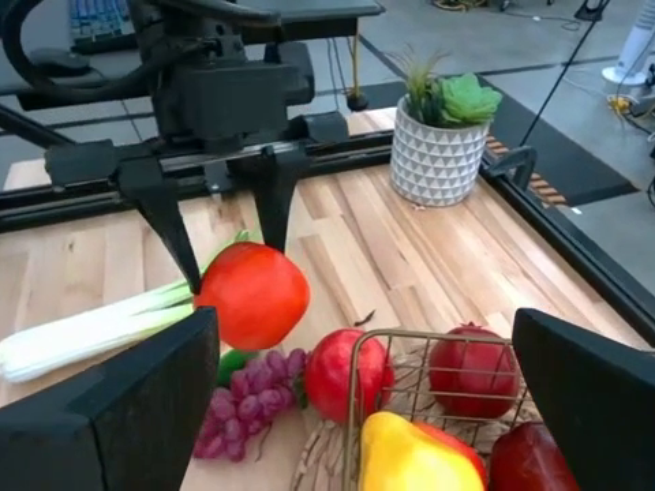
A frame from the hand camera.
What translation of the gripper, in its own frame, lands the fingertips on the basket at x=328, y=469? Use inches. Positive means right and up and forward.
(-1, -10, 7)
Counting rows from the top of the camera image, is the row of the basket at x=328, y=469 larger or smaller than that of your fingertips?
larger
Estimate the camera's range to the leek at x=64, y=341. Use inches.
17
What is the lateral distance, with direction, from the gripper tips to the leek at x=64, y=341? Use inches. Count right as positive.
-11
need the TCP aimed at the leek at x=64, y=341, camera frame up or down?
down
